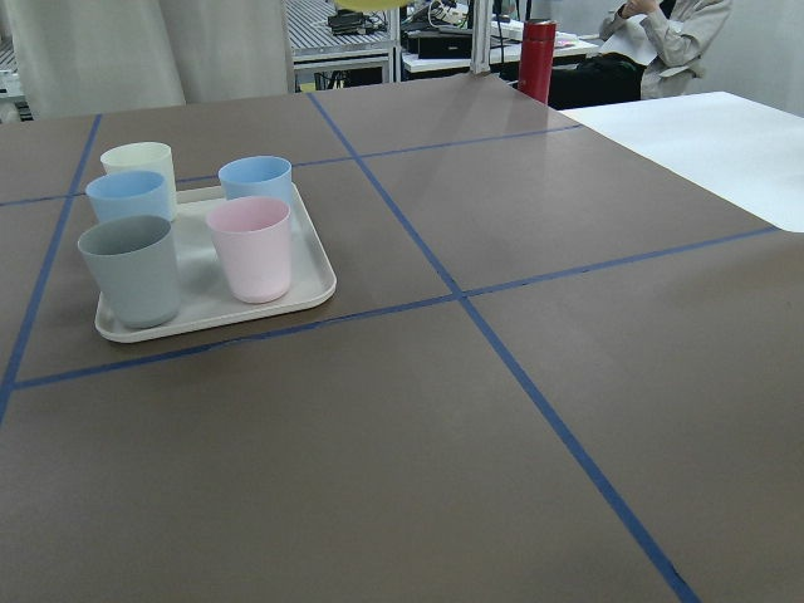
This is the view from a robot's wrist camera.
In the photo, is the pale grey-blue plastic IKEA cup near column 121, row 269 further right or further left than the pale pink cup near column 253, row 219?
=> left
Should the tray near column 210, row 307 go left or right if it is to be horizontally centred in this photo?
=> right
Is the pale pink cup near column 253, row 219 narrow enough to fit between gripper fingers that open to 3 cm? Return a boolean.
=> false
